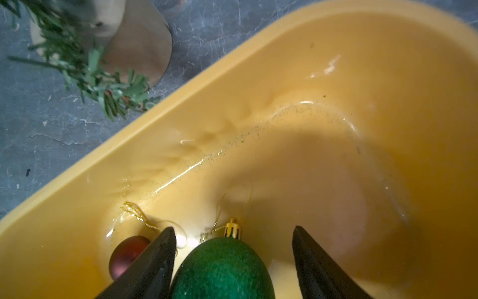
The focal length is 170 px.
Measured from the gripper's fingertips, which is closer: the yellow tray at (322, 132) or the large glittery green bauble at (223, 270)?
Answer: large glittery green bauble
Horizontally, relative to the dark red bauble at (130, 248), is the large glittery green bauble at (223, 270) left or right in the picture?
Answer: right
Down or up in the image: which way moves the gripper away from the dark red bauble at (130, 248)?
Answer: up
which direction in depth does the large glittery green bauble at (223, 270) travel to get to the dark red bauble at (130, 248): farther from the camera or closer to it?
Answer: farther
